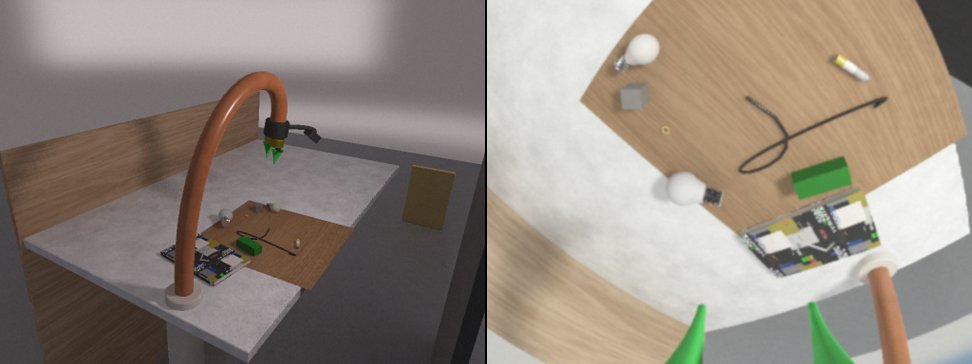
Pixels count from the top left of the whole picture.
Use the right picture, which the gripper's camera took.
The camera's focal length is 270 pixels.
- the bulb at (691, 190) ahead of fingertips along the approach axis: 0.22 metres.
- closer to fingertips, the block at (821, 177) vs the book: The block.
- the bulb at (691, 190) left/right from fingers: Left 0.08 metres.
